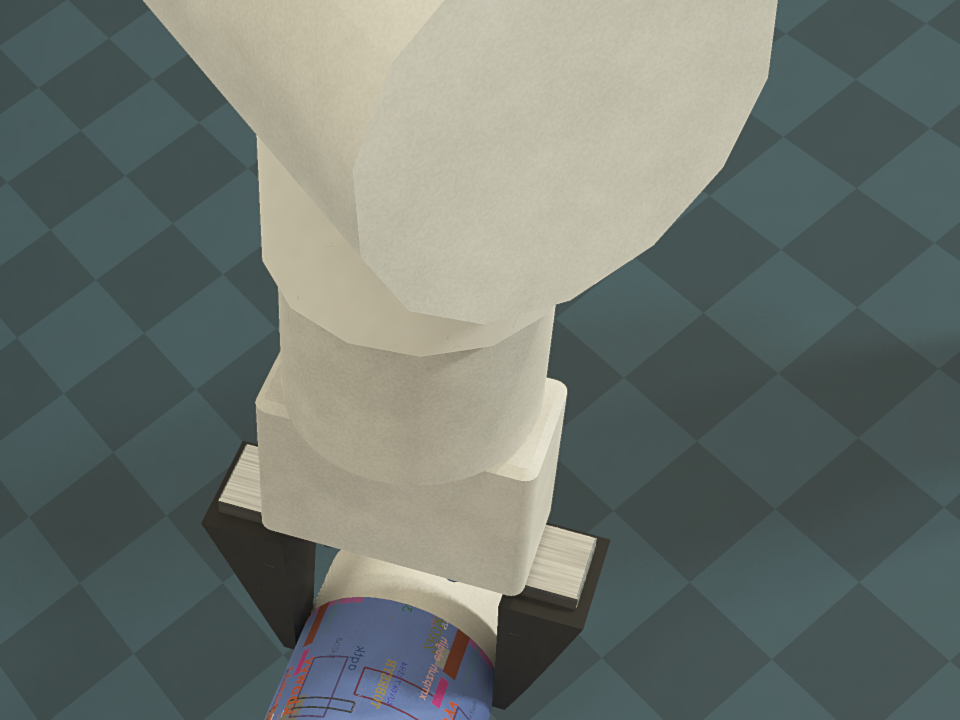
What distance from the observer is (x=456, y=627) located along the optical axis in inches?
20.20

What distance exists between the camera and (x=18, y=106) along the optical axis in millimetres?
1081

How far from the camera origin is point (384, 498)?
451 mm

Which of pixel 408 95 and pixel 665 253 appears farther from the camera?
pixel 665 253

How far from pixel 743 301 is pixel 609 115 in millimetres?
566

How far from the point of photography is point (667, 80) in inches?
13.10

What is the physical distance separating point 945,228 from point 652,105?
0.584m

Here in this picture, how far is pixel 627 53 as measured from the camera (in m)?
0.322

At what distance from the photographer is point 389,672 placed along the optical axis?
497 millimetres

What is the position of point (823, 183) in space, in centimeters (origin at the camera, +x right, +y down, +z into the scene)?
(17.4, -8.9, 91.7)

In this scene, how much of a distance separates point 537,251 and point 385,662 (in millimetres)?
190

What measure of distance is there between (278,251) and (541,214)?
0.072 metres

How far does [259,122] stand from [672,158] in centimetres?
7.9

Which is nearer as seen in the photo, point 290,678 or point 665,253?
point 290,678

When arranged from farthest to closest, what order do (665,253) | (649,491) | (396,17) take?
(665,253)
(649,491)
(396,17)

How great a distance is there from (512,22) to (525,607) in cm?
21.1

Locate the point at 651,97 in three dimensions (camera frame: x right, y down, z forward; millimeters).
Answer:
(32, -48, 333)

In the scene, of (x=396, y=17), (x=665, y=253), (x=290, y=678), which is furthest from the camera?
(x=665, y=253)

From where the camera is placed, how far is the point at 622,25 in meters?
0.316

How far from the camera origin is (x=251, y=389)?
0.921 meters

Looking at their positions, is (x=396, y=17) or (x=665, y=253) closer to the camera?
(x=396, y=17)

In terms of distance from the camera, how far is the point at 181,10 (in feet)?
1.145

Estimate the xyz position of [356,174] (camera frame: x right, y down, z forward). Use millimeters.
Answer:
(-21, -31, 304)
